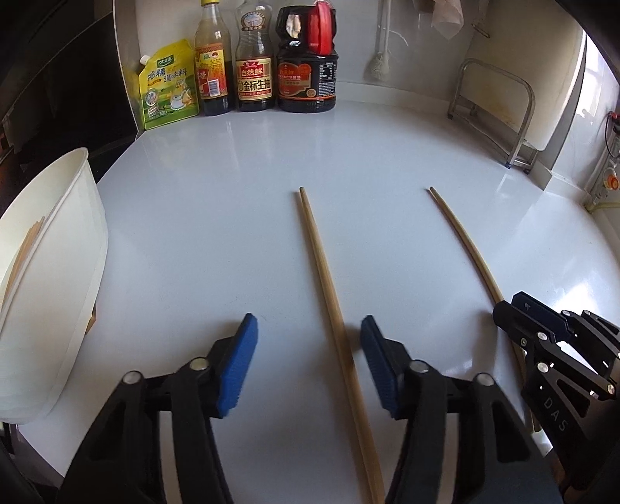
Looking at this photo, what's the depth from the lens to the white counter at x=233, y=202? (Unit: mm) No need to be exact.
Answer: 191 mm
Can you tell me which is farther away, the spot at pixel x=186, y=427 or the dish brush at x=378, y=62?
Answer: the dish brush at x=378, y=62
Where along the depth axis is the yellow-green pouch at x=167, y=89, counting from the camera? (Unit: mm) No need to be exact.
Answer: 306 mm
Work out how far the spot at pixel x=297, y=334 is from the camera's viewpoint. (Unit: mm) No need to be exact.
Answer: 126 mm
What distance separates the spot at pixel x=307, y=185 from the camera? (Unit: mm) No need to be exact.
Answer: 206 mm
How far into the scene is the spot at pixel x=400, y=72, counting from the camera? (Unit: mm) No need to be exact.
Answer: 346 mm
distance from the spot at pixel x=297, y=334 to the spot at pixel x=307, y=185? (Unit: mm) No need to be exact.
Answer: 135 mm
